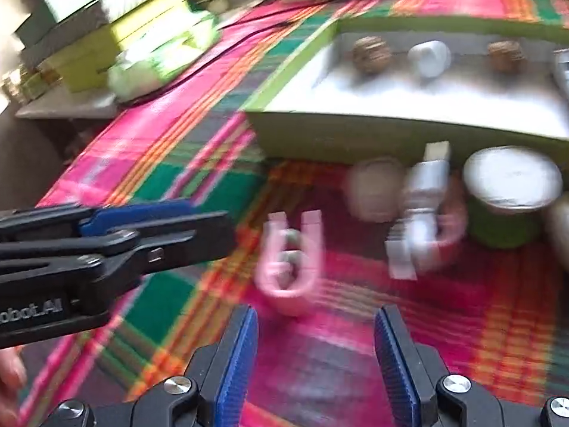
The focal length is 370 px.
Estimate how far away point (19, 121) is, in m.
0.767
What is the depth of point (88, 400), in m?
0.147
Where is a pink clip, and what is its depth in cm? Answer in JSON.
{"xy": [290, 291], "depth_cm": 14.2}
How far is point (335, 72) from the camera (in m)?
0.277
